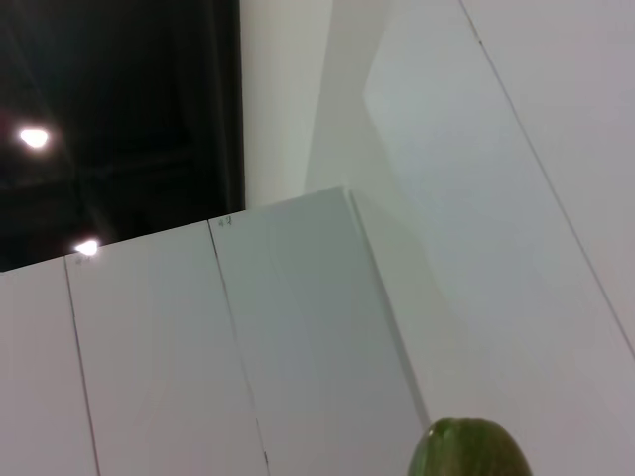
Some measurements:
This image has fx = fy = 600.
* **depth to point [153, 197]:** 439 centimeters
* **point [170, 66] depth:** 346 centimeters
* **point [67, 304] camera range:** 121 centimeters
